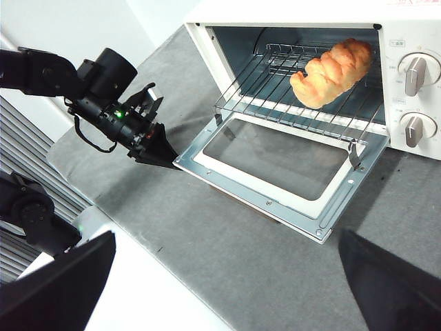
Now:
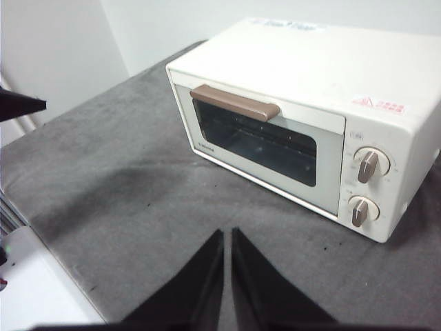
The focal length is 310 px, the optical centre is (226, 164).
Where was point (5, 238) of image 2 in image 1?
[77, 219]
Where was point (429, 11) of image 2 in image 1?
out of view
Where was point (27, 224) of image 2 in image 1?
[92, 204]
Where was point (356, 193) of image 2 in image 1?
[407, 110]
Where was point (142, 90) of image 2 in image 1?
[169, 59]
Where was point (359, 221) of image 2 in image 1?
[414, 140]
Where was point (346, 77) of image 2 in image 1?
out of view
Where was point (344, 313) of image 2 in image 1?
[410, 239]
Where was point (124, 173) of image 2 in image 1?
hidden
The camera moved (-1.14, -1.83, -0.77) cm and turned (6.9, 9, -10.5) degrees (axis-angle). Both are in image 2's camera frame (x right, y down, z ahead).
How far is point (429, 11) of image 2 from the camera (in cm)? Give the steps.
In image 1: out of view, so can't triangulate
Depth by eye ≈ 60.8 cm
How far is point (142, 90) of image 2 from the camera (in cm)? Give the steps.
In image 1: (169, 59)
Lens distortion: small
Without the rotation = (169, 59) rotated by (-6.9, -9, 10.5) degrees = (137, 83)
Shift in y = 83 - 90 = -7 px, too small to triangulate
Depth by eye ≈ 89.3 cm
